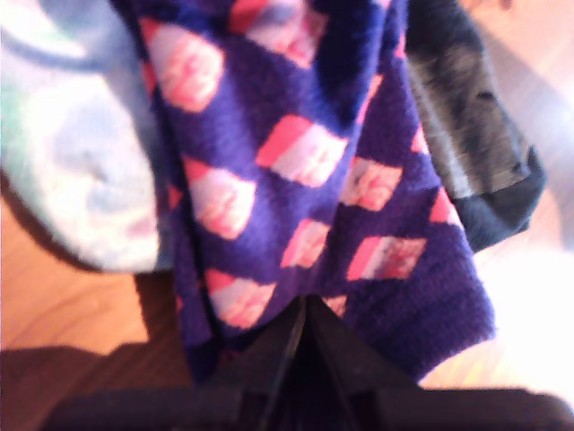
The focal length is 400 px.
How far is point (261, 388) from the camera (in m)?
0.078
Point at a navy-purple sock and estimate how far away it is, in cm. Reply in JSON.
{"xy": [296, 180], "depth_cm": 10.9}
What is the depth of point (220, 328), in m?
0.106
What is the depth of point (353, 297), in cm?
12.6
